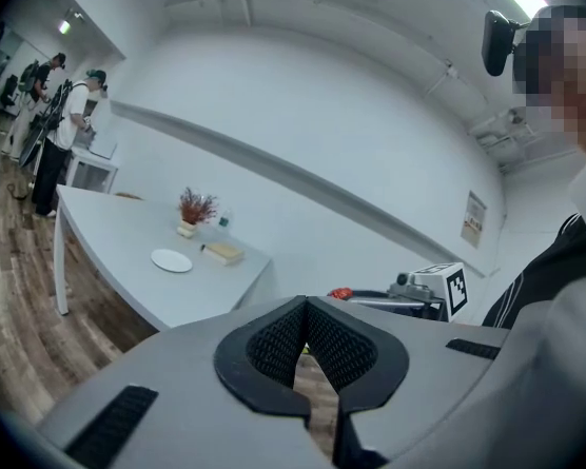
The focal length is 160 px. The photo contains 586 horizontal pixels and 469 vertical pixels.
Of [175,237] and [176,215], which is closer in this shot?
[175,237]

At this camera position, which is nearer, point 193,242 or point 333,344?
point 333,344

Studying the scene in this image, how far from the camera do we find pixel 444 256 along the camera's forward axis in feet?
4.233

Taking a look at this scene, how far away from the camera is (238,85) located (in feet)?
3.415

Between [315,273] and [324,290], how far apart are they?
171 millimetres

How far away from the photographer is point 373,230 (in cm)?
127.7

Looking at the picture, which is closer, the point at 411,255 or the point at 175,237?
the point at 175,237

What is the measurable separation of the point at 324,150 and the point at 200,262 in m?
1.080

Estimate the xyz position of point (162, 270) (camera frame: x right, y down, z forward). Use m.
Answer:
(-0.427, 0.125, 0.446)

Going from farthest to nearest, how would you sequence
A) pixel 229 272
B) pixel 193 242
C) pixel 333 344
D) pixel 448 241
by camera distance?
pixel 448 241
pixel 193 242
pixel 229 272
pixel 333 344

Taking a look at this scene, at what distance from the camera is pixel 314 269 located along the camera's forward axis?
4.284 feet

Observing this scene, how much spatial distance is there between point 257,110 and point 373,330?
1.483 meters

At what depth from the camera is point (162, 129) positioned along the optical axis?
1.218 metres

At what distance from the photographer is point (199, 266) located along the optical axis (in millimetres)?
610

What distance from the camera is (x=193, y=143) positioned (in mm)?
1233

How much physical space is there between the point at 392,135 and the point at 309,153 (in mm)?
767

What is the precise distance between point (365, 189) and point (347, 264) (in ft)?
2.075

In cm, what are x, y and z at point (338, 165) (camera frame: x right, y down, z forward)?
(34.1, -51.0, 108.9)

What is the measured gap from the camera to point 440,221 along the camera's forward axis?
3.674 feet

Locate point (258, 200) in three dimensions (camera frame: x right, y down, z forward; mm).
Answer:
(-282, -274, 1268)

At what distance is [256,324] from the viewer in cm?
7.6

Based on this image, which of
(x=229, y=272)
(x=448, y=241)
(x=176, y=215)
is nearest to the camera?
(x=229, y=272)

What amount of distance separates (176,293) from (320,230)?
3.505 ft
